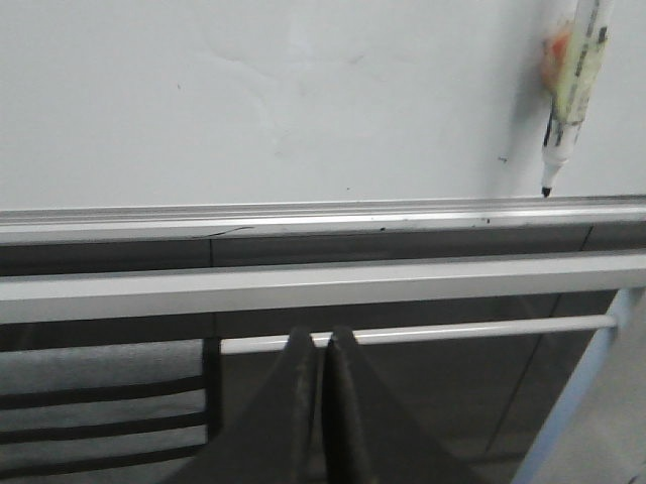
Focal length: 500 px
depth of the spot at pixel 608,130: 284 mm
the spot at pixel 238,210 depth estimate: 277 mm
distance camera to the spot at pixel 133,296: 291 mm
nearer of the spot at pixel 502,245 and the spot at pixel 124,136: the spot at pixel 124,136
